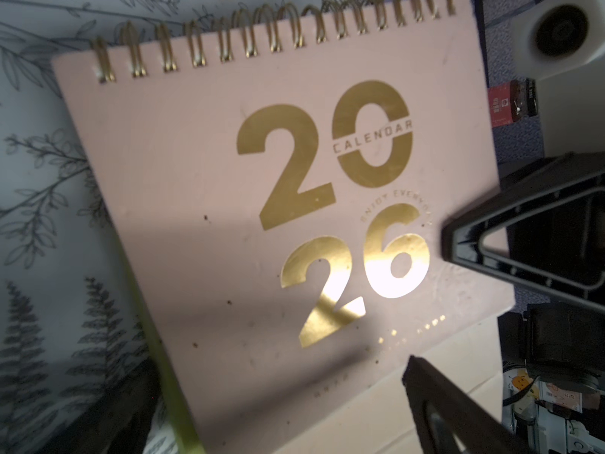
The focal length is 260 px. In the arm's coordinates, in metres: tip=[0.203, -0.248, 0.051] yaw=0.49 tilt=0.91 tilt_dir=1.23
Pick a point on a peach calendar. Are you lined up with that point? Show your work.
Peach calendar: at (227, 204)
Spot straight below the gripper: (280, 369)
Gap right in the image ≈ -0.027 m
Gap up in the image ≈ 0.054 m
Image right, in the arm's axes = (cos(yaw), sin(yaw)) = (cos(0.49), sin(0.49)) = (0.882, 0.471)
Image up, in the arm's axes = (-sin(yaw), cos(yaw)) = (-0.471, 0.882)
Move = gap right × image right + gap up × image up = -0.027 × (0.882, 0.471) + 0.054 × (-0.471, 0.882) = (-0.049, 0.035) m
New position = tip + move = (0.203, -0.248) + (-0.049, 0.035) = (0.154, -0.213) m
Distance to move = √((-0.049)² + 0.035²) = 0.060 m
Lined up (within 0.02 m)? 0.060 ≥ 0.02, so no
